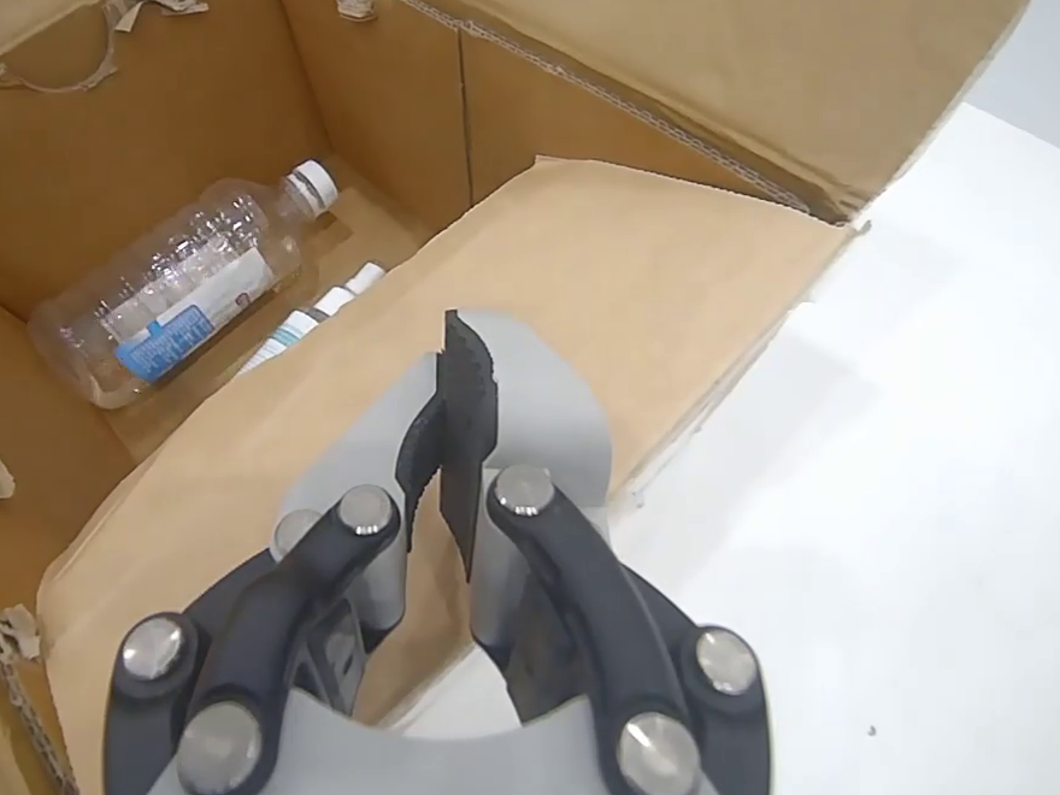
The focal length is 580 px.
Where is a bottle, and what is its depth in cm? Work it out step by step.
Pixel: (145, 311)
Edge pixels: (58, 372), (333, 180)
Span in pixels = √((333 - 58)² + (372 - 180)²) = 335 px
Physical span ≈ 18.2 cm
Distance from the camera = focal length × physical span / span in pixels = 580 × 18.2 / 335 = 31.5 cm
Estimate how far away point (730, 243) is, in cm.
16.2
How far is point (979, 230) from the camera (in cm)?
32.4
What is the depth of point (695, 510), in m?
0.278
